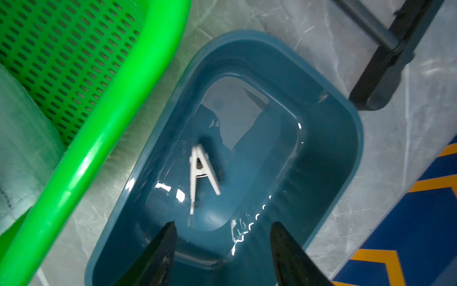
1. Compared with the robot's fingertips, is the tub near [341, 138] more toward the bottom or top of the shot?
top
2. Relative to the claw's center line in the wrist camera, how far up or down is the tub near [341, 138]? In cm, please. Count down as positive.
-2.2
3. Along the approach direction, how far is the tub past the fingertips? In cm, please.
7.3
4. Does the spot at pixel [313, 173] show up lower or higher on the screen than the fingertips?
higher
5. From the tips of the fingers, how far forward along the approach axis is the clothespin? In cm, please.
8.0
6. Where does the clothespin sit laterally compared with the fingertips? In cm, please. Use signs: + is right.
-2.7
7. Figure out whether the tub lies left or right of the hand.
right
